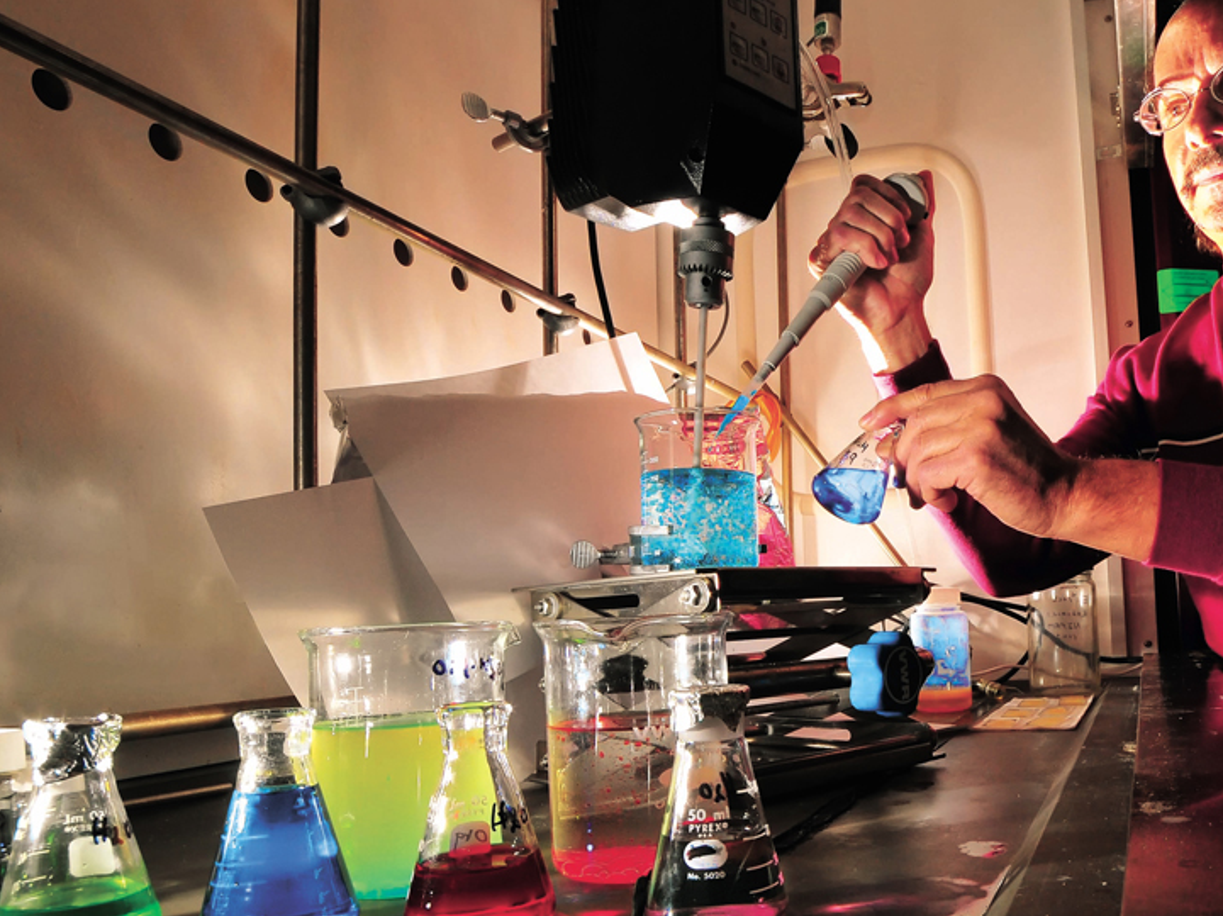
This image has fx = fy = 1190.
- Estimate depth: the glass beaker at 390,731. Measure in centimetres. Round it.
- 41 centimetres, roughly.
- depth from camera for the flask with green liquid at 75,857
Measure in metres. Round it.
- I'd estimate 0.36 metres.
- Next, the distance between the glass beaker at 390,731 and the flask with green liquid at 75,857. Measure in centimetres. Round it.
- roughly 10 centimetres
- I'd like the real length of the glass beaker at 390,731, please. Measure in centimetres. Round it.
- Best guess, 10 centimetres.
